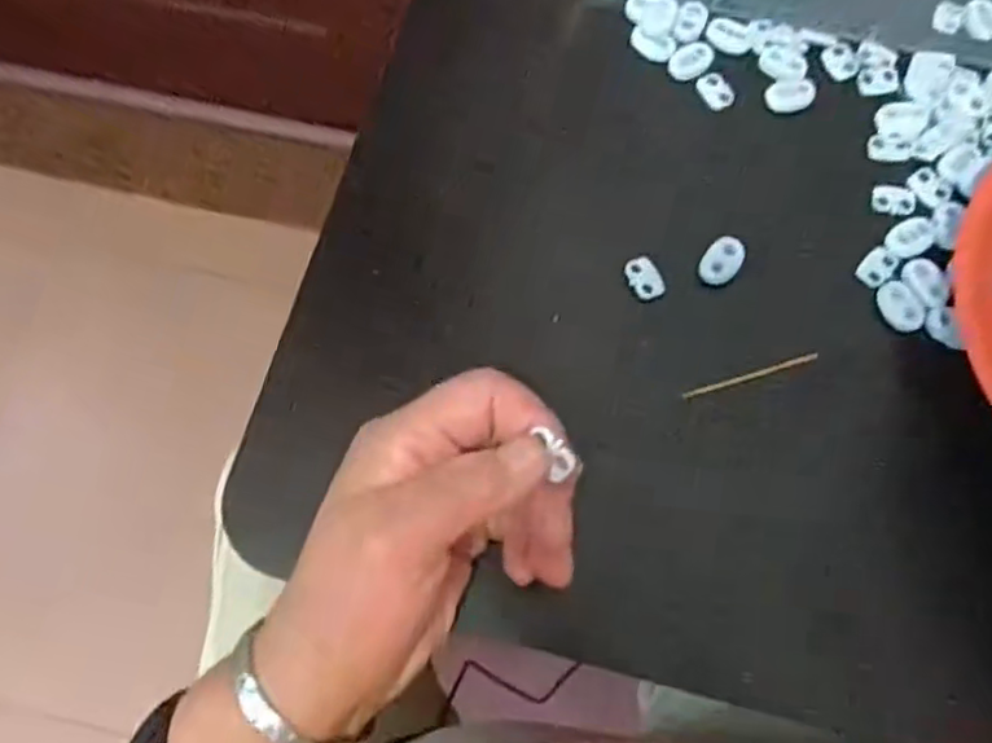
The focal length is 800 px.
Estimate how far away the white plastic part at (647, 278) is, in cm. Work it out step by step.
Edge pixels: (633, 258), (654, 300)
Real size ≈ 2.0 cm
Size in the image = sqrt((654 - 633)^2 + (300 - 258)^2) = 47 px
Distance = focal length * real size / size in the image = 800 * 2.0 / 47 = 34.0 cm
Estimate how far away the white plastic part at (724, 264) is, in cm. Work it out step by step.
Edge pixels: (737, 238), (706, 285)
Real size ≈ 2.4 cm
Size in the image = sqrt((737 - 706)^2 + (285 - 238)^2) = 56 px
Distance = focal length * real size / size in the image = 800 * 2.4 / 56 = 34.3 cm
